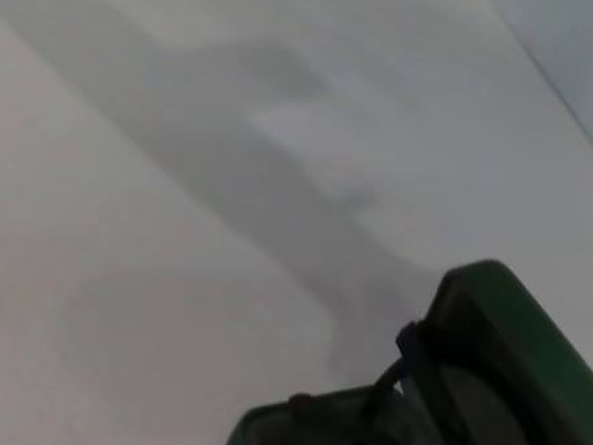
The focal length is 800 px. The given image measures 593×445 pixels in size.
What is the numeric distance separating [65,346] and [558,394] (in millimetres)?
136

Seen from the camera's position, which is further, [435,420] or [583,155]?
[583,155]

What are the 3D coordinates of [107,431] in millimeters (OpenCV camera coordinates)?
(-51, 56, 219)

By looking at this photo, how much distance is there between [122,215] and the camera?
0.917ft

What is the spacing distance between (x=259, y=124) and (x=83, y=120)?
0.08 metres

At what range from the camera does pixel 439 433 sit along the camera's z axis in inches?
8.65

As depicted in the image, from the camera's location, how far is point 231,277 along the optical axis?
27.9cm

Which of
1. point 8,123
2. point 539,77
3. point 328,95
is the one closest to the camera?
point 8,123

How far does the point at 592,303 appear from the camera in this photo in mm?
365

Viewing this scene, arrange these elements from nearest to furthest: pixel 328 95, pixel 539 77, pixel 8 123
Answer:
pixel 8 123, pixel 328 95, pixel 539 77

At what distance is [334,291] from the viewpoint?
29.7 cm

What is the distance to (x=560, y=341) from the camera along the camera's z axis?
0.20 meters

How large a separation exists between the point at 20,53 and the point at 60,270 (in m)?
0.11

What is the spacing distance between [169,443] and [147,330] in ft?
0.13

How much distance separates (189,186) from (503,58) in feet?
0.99

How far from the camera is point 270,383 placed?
0.25m

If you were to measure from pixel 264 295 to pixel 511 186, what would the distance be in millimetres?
186

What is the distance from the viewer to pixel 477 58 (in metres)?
0.51

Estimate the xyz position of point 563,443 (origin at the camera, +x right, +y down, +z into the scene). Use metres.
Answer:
(0.064, 0.053, 0.188)

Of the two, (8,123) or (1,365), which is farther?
(8,123)

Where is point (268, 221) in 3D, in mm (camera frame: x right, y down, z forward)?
(-11, -1, 310)

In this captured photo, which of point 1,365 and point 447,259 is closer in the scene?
point 1,365

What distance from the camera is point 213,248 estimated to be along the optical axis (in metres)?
0.29
